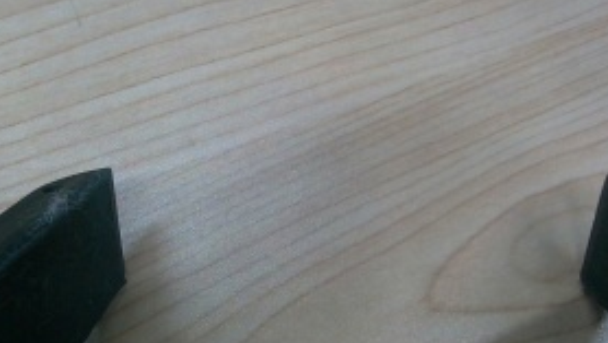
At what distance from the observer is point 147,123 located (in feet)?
0.37

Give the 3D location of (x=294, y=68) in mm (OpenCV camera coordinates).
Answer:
(-2, -26, 119)

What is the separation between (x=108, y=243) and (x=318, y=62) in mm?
67

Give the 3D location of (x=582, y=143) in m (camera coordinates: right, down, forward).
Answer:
(0.065, -0.007, 0.110)

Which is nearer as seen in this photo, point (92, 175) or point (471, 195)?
point (92, 175)

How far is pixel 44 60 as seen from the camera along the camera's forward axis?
0.396 feet

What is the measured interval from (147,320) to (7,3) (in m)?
0.10

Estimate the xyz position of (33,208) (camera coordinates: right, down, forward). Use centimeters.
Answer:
(-4.1, 0.6, 7.1)

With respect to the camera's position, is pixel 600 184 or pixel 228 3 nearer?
pixel 600 184

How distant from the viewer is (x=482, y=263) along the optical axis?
98 millimetres

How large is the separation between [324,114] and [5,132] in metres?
0.08

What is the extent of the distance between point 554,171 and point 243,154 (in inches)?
2.79

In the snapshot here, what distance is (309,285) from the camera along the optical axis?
0.318 ft

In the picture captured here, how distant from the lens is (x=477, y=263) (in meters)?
0.10

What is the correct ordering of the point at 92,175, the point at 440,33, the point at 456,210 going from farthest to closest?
the point at 440,33 → the point at 456,210 → the point at 92,175

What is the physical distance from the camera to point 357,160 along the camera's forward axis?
108 mm

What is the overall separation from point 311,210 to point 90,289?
0.05m

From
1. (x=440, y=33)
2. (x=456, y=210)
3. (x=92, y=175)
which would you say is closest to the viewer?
(x=92, y=175)

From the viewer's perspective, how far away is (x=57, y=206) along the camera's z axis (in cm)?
7.1

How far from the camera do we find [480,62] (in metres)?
0.12

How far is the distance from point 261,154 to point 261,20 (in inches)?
1.55

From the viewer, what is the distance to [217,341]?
0.09 meters

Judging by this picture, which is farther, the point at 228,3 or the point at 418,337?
the point at 228,3
